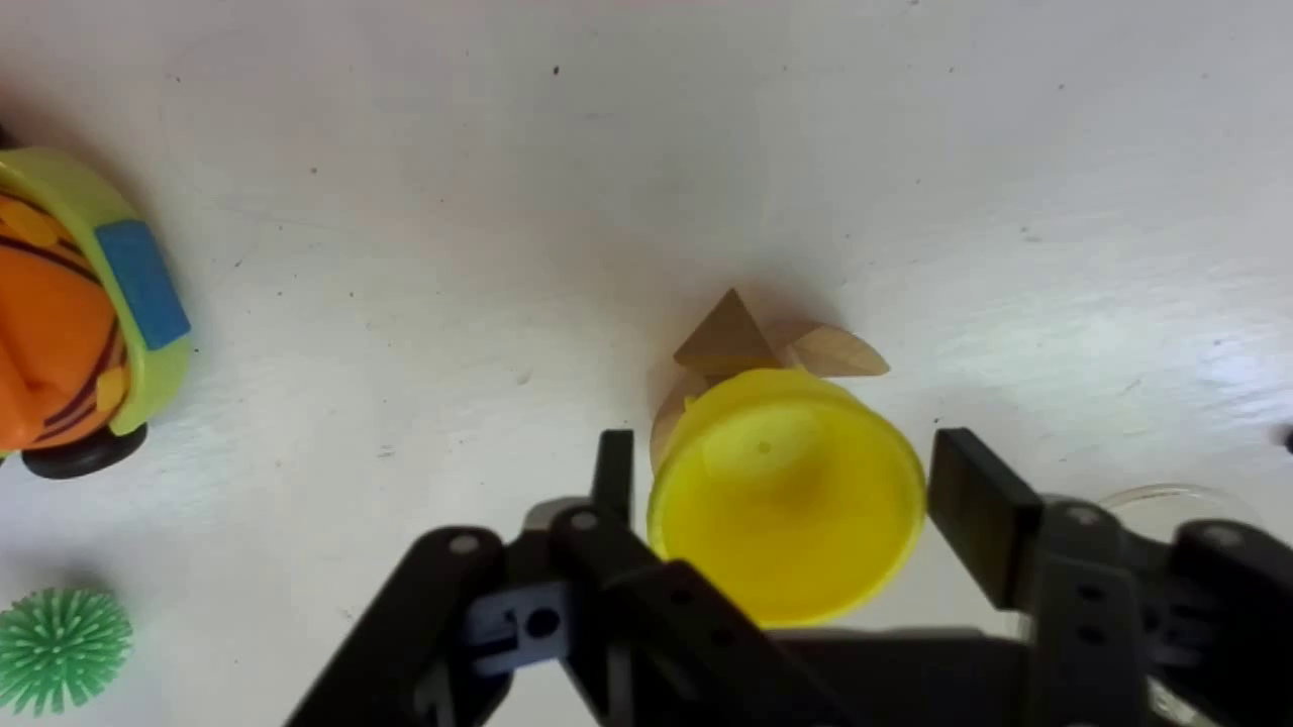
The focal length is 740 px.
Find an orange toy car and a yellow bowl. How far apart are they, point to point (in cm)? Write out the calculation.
Orange toy car: pixel (51, 343), depth ≈ 16.8 cm
Yellow bowl: pixel (788, 556), depth ≈ 17.5 cm
Gap across the image ≈ 17.6 cm
Depth gap = 17.5 − 16.8 = 0.7 cm
Distance = √(gap across the image² + depth gap²) = √(17.6² + 0.7²) = 17.6 cm
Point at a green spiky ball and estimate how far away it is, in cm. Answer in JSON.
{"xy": [63, 652], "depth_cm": 22.8}
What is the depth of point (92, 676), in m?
0.233
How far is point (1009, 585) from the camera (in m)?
0.132
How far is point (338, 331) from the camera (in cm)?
22.0
